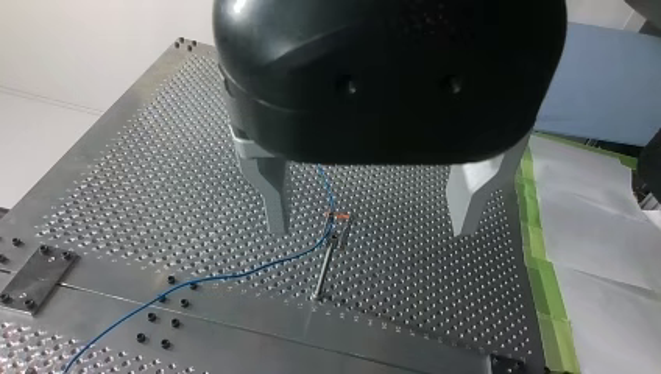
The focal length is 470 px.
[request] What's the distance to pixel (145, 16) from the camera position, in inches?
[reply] 63.7 in
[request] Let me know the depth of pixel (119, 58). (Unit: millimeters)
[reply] 1747 mm
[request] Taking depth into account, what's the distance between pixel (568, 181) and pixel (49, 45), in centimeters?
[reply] 179.8 cm
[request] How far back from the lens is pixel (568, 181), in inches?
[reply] 40.2 in
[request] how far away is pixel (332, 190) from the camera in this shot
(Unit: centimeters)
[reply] 84.3 cm
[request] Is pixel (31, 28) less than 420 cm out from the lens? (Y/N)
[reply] Y
